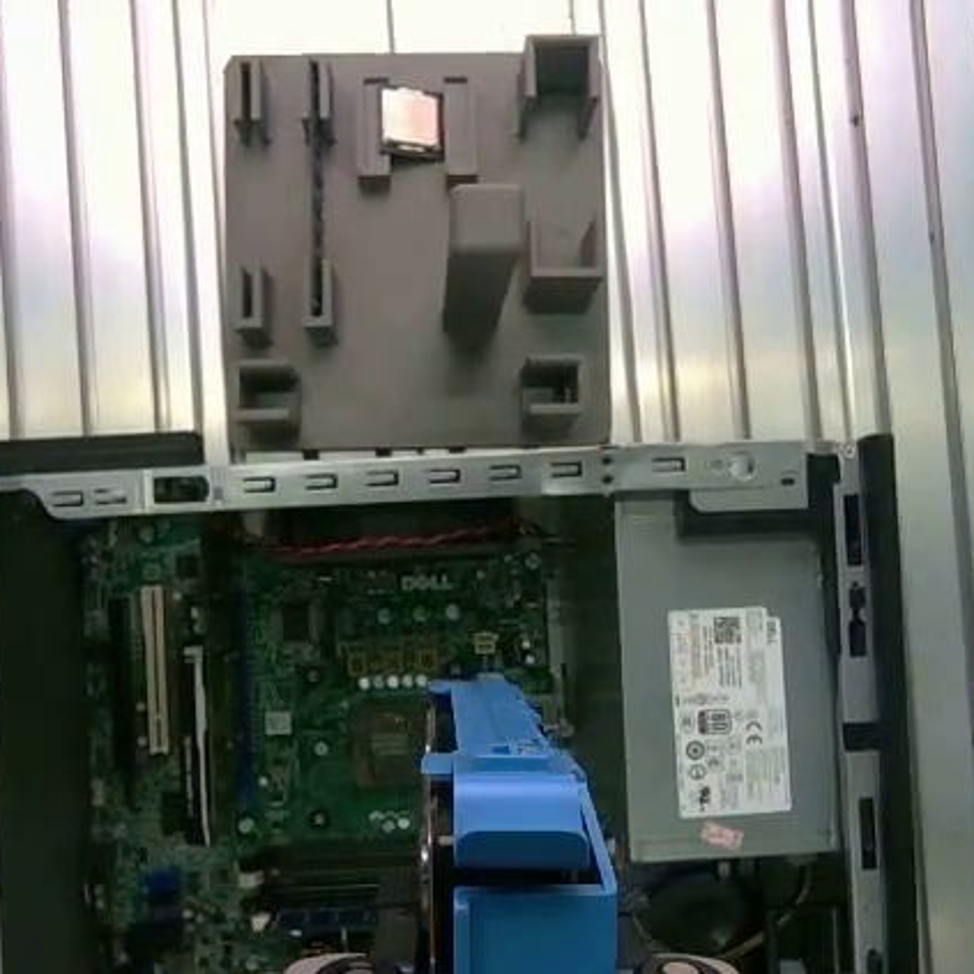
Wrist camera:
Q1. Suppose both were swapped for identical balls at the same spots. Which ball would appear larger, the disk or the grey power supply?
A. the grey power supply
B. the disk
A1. B

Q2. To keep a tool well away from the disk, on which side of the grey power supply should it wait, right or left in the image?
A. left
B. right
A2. B

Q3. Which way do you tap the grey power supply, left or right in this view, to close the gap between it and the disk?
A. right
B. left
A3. B

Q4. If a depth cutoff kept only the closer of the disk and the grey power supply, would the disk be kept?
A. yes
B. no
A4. A

